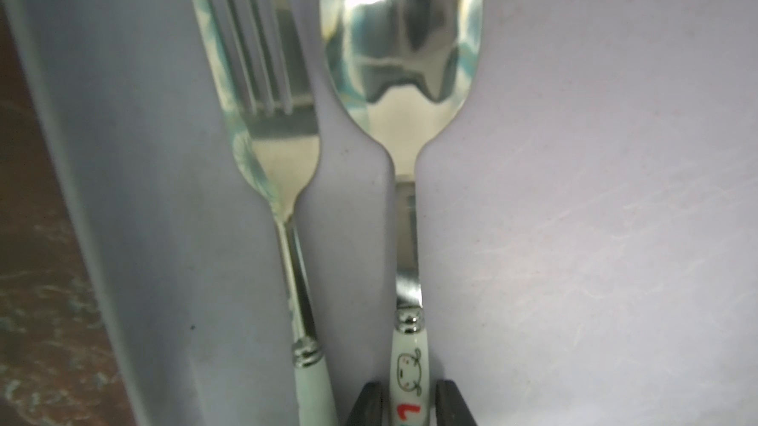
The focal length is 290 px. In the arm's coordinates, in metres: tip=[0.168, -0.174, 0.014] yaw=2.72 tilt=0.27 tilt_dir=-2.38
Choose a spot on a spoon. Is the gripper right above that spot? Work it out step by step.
Spoon: at (403, 64)
Where the gripper would land: (408, 392)
Offset right in the picture ~ -0.001 m
Offset up in the picture ~ 0.093 m
Picture right, in the arm's axes = (cos(yaw), sin(yaw)) = (cos(2.72), sin(2.72)) = (-0.912, 0.409)
Picture up, in the arm's axes = (-sin(yaw), cos(yaw)) = (-0.409, -0.912)
Move = offset right * picture right + offset up * picture up = -0.001 * (-0.912, 0.409) + 0.093 * (-0.409, -0.912) = (-0.037, -0.085) m
Goal = tip + move = (0.168, -0.174) + (-0.037, -0.085) = (0.131, -0.259) m
Length of the move = sqrt((-0.037)**2 + (-0.085)**2) = 0.093 m
Lined up (within 0.02 m)? 0.093 >= 0.02, so no
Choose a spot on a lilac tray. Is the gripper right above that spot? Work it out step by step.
Lilac tray: at (620, 241)
Where the gripper would land: (408, 392)
Offset right in the picture ~ 0.068 m
Offset up in the picture ~ 0.047 m
Picture right, in the arm's axes = (cos(yaw), sin(yaw)) = (cos(2.72), sin(2.72)) = (-0.912, 0.409)
Picture up, in the arm's axes = (-sin(yaw), cos(yaw)) = (-0.409, -0.912)
Move = offset right * picture right + offset up * picture up = 0.068 * (-0.912, 0.409) + 0.047 * (-0.409, -0.912) = (-0.081, -0.015) m
Goal = tip + move = (0.168, -0.174) + (-0.081, -0.015) = (0.087, -0.189) m
Length of the move = sqrt((-0.081)**2 + (-0.015)**2) = 0.082 m
Lined up (within 0.02 m)? 0.082 >= 0.02, so no
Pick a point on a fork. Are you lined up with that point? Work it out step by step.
Fork: at (265, 130)
Where the gripper would land: (408, 392)
Offset right in the picture ~ -0.037 m
Offset up in the picture ~ 0.079 m
Picture right, in the arm's axes = (cos(yaw), sin(yaw)) = (cos(2.72), sin(2.72)) = (-0.912, 0.409)
Picture up, in the arm's axes = (-sin(yaw), cos(yaw)) = (-0.409, -0.912)
Move = offset right * picture right + offset up * picture up = -0.037 * (-0.912, 0.409) + 0.079 * (-0.409, -0.912) = (0.001, -0.087) m
Goal = tip + move = (0.168, -0.174) + (0.001, -0.087) = (0.169, -0.261) m
Length of the move = sqrt(0.001**2 + (-0.087)**2) = 0.087 m
Lined up (within 0.02 m)? 0.087 >= 0.02, so no
